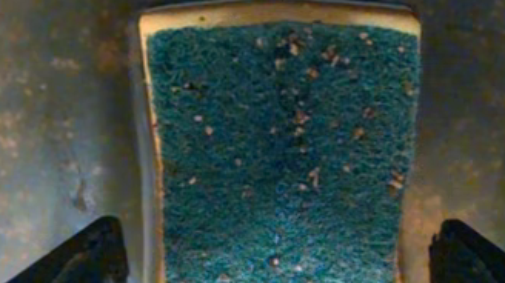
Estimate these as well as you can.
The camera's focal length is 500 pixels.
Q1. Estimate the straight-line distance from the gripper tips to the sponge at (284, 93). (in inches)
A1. 1.2

